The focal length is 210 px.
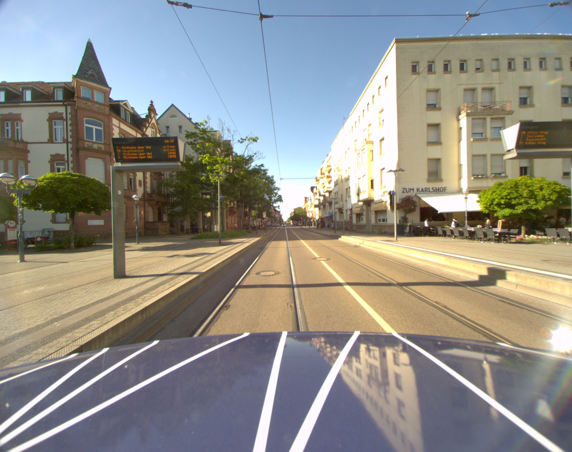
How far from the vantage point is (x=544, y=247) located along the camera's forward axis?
457 inches

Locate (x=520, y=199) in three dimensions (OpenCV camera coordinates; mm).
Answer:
(14480, -1599, 13291)

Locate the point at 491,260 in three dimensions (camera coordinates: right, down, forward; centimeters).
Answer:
(692, 115, 727)

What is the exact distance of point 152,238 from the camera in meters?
23.9

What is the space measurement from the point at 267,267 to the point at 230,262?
142 centimetres

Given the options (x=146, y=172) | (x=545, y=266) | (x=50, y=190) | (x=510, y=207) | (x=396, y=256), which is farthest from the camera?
(x=510, y=207)

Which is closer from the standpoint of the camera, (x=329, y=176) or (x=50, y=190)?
(x=50, y=190)

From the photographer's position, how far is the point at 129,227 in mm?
25004

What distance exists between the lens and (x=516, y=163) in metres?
5.11

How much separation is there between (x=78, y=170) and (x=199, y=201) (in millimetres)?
12577

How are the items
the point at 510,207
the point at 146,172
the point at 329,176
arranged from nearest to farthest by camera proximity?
the point at 146,172 → the point at 510,207 → the point at 329,176

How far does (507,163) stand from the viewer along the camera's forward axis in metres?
5.20

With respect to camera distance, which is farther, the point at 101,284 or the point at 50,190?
the point at 50,190

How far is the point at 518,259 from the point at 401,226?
12.2 meters

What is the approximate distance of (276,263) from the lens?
8.92 meters

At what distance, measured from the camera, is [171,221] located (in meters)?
36.4

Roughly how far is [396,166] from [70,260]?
2487 centimetres

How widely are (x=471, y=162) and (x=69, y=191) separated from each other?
3085 centimetres

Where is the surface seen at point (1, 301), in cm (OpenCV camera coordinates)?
(-602, 161, 450)

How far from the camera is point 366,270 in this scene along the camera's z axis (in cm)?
737

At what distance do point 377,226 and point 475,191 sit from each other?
9.25 m

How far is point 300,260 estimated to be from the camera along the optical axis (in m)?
9.37

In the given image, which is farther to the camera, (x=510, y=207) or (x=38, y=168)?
(x=38, y=168)
